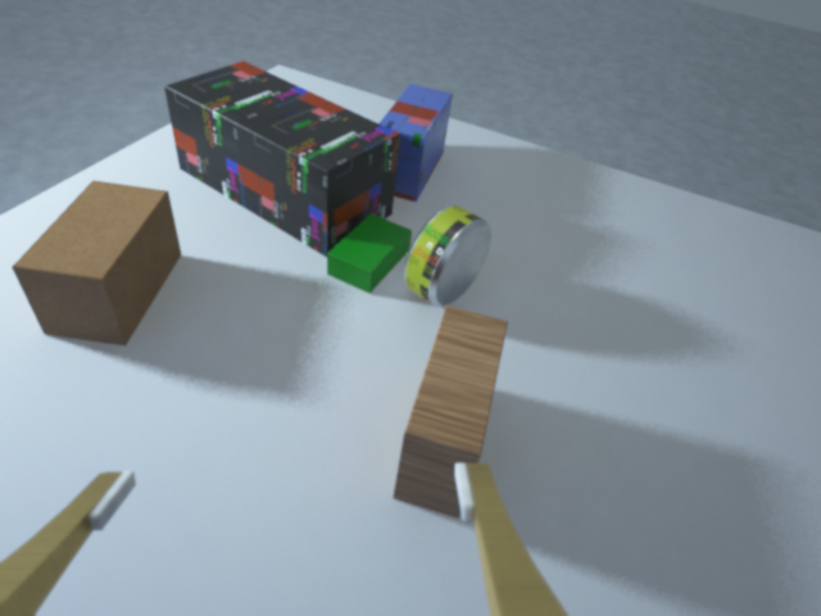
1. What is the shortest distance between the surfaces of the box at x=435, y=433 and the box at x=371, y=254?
around 10.3 centimetres
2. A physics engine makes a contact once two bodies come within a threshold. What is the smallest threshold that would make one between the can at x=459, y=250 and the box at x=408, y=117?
around 10.8 centimetres
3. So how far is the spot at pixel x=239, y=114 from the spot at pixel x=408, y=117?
around 17.4 centimetres
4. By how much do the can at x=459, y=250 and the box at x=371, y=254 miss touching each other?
around 2.9 centimetres
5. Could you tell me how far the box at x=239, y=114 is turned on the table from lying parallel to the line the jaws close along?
around 38 deg
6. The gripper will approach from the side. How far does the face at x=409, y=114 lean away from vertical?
around 90 deg
